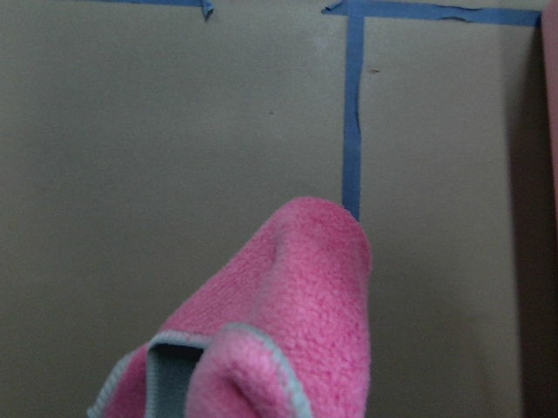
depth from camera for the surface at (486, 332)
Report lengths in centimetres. around 21.5 centimeters
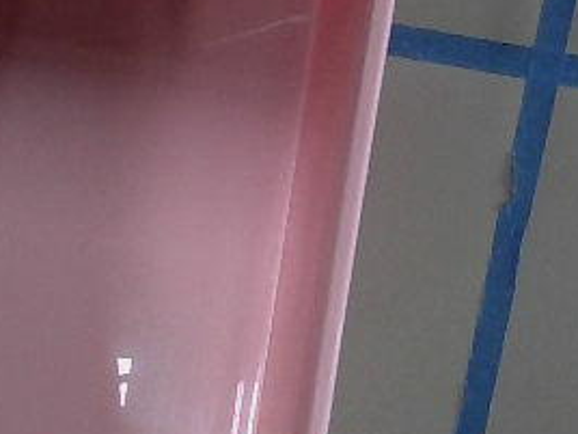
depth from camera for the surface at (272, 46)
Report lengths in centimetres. around 31.2 centimeters
